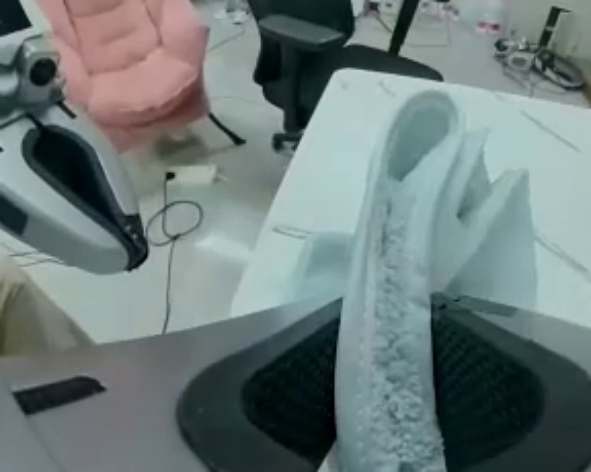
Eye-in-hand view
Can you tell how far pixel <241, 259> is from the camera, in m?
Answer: Roughly 1.161 metres from the viewpoint.
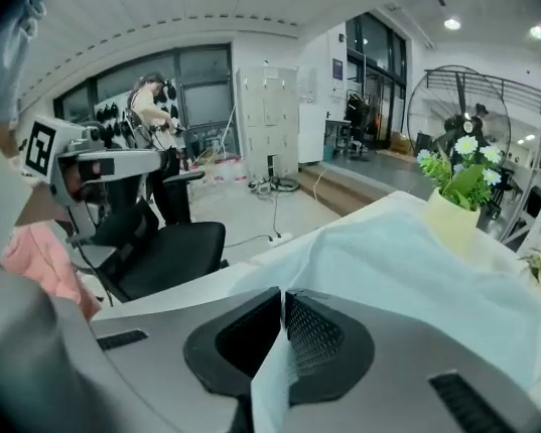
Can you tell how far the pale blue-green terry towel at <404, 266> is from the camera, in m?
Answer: Roughly 0.157 metres from the viewpoint.
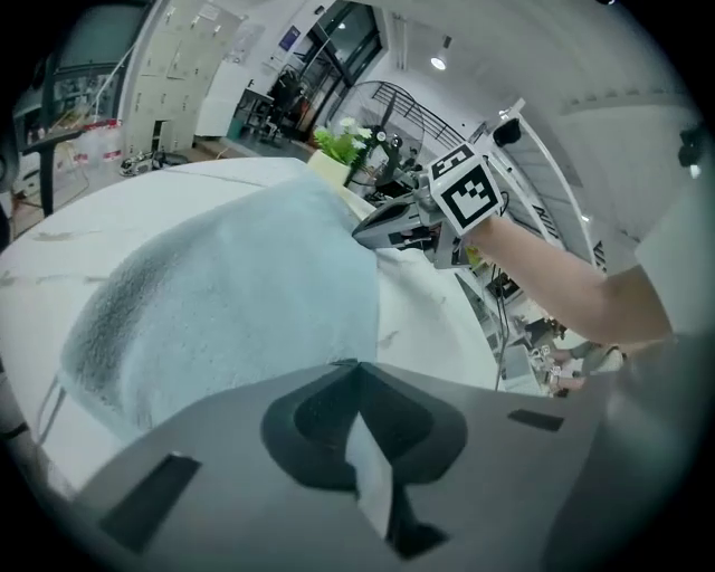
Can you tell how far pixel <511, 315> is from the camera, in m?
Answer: Roughly 1.861 metres from the viewpoint.
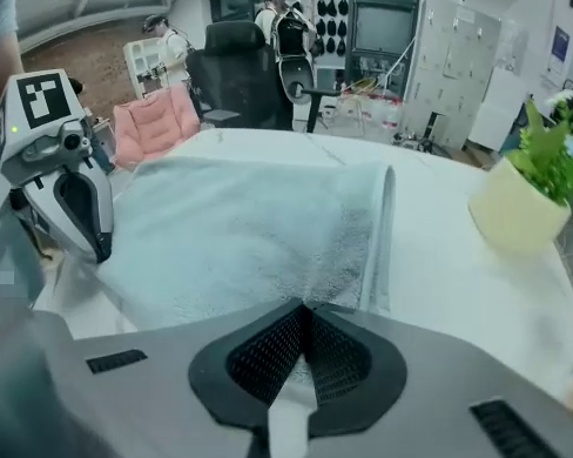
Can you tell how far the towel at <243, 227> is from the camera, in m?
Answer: Roughly 0.156 metres from the viewpoint.
